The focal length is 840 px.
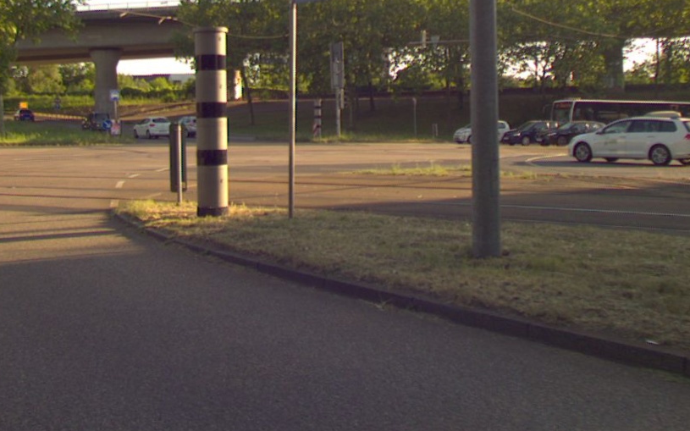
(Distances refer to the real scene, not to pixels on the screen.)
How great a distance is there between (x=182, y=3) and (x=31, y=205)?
221ft

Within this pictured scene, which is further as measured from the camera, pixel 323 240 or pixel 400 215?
pixel 400 215

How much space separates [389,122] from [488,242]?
67.7 m

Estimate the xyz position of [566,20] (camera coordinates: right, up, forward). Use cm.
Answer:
(1773, 1515, 6774)

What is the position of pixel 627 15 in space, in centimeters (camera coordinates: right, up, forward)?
(2539, 1749, 7641)

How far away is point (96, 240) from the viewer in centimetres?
947

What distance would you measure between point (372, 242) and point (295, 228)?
1246mm

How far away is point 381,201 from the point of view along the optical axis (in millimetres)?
12917

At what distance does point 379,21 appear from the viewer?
200 ft

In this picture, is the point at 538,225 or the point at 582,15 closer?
the point at 538,225

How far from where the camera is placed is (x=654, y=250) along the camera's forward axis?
25.4 ft

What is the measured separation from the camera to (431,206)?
12166 mm

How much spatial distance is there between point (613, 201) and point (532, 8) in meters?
58.2

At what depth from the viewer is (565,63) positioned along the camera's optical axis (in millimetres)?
63902

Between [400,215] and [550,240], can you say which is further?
[400,215]

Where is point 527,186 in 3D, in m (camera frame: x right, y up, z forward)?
(3.13, 0.50, 14.81)

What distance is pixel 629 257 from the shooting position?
7.06 m

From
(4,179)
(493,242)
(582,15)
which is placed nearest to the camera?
(493,242)

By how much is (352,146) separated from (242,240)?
35.9m

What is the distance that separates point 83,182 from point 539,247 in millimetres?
12289

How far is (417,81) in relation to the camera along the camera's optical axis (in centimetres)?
6330

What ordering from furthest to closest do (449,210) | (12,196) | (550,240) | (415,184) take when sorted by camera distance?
1. (415,184)
2. (12,196)
3. (449,210)
4. (550,240)

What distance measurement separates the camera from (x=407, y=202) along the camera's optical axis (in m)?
12.5
